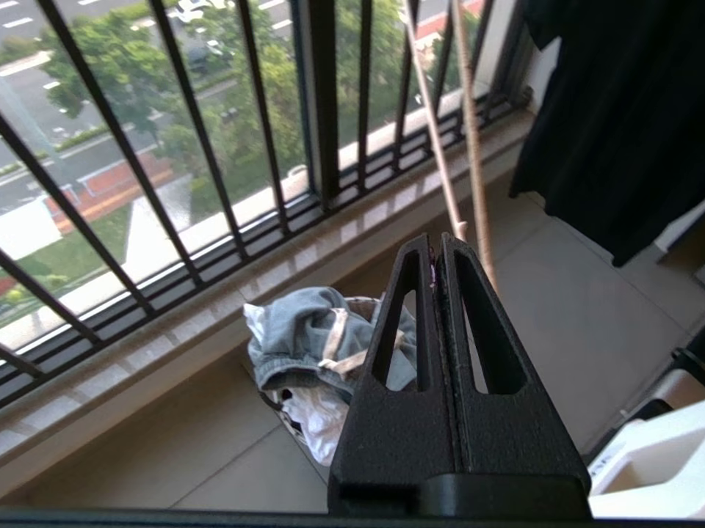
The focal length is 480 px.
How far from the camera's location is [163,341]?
1.213 metres

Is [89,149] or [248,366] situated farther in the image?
[248,366]

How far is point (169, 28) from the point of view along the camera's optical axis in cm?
73.4

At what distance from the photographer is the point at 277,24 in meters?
0.870

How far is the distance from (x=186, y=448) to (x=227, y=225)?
25.23 inches

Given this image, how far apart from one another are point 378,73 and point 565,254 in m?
0.994

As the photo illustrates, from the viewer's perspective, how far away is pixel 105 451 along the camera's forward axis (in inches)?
52.60

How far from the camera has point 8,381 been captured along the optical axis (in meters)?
1.095

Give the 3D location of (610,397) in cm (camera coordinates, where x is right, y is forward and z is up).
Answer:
(79.8, 140.7, -41.3)

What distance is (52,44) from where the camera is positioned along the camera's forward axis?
669mm

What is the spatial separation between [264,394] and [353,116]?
69.0cm

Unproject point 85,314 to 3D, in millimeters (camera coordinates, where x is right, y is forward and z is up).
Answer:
(-598, 1125, -114)

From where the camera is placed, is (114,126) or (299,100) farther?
(299,100)

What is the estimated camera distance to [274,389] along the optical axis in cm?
101.0

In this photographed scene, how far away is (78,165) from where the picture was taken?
82.5 cm

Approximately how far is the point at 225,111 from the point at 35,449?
908mm

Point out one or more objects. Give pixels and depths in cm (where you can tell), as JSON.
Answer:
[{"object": "garment", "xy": [304, 336], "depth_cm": 102.3}, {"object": "stone window sill", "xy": [164, 345]}, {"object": "tiled floor", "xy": [582, 314], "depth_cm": 155.1}]

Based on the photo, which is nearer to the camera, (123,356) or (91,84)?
(91,84)
